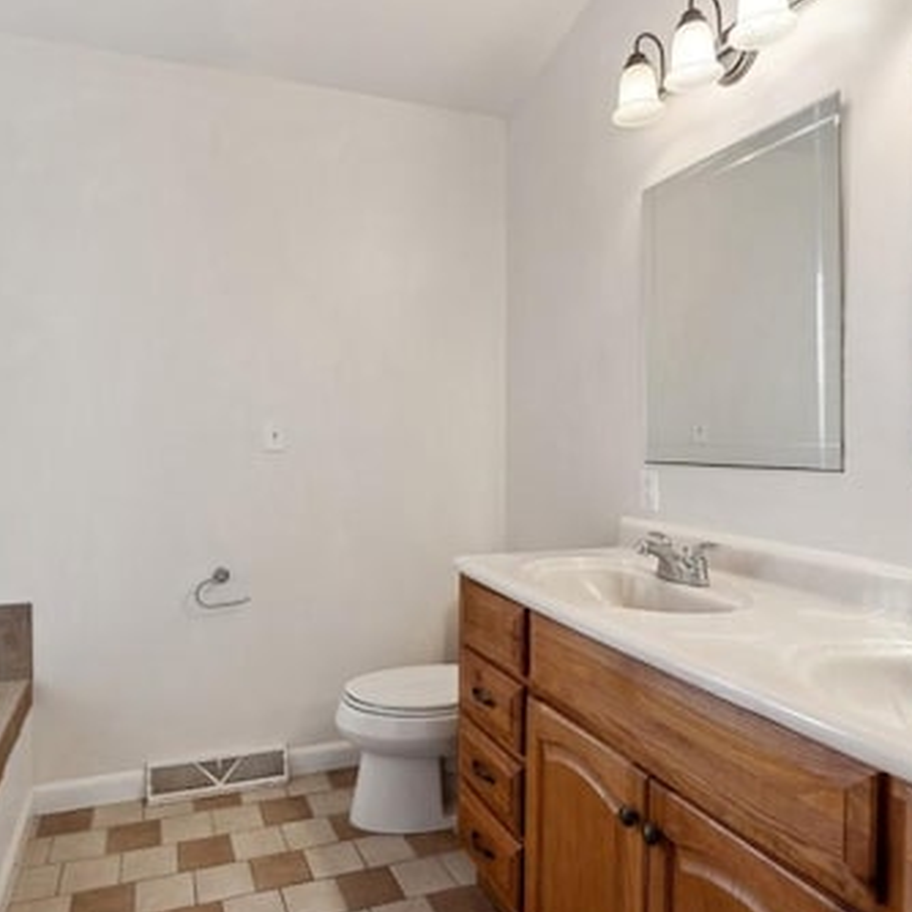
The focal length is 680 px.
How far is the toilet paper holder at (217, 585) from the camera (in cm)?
230.9
